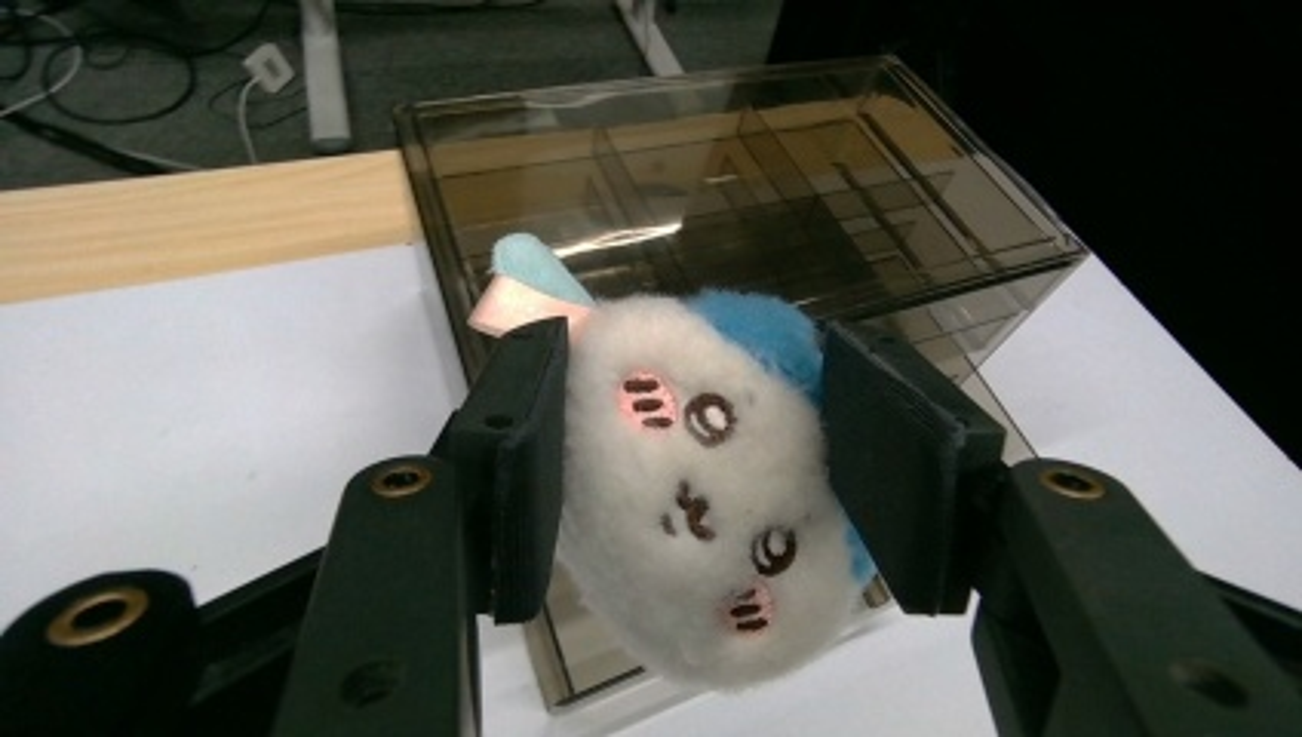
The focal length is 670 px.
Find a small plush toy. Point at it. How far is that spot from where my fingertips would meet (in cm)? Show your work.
Where the fingertips would meet: at (710, 380), depth ≈ 11.2 cm
Small plush toy: at (710, 554), depth ≈ 8.3 cm
Forward = object depth − fingertip depth = 8.3 − 11.2 = -2.9 cm
Right of the fingertips ≈ -0.2 cm
Down from the fingertips ≈ 2.1 cm
Straight-line distance = √(forward² + right² + down²) = √((-2.9)² + (-0.2)² + 2.1²) = 3.6 cm
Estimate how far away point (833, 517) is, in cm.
9.0
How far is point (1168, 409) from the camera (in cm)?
35.8
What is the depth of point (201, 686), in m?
0.060
